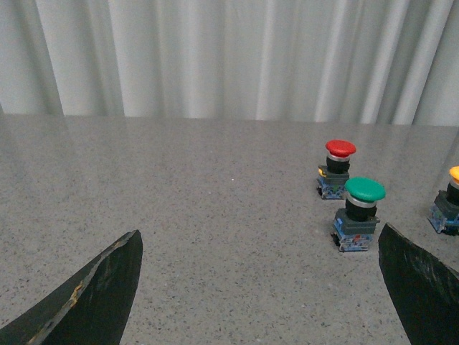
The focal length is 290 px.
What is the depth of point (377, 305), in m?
0.249
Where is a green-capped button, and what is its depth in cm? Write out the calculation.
Location: (366, 190)
Opposite edges: (346, 183), (384, 196)
Size in the image = √((384 − 346)² + (196 − 183)²) = 40 px
Physical size ≈ 3.7 cm
Distance = focal length × physical size / size in the image = 290 × 3.7 / 40 = 26.8 cm
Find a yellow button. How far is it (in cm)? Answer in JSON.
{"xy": [455, 170], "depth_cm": 31.2}
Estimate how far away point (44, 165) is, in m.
0.467
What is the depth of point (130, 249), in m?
0.087
